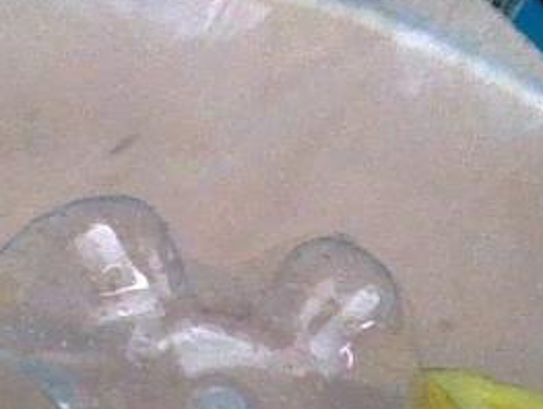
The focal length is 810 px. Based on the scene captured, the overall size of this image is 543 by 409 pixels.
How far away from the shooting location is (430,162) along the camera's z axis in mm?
171

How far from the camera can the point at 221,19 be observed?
0.518ft

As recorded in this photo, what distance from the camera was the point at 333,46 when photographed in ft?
0.531

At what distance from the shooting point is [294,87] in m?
0.166

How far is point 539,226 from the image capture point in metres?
0.169

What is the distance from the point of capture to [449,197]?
0.570ft

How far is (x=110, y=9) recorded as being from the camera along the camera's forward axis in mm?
151

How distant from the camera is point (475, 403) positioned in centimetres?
8.4
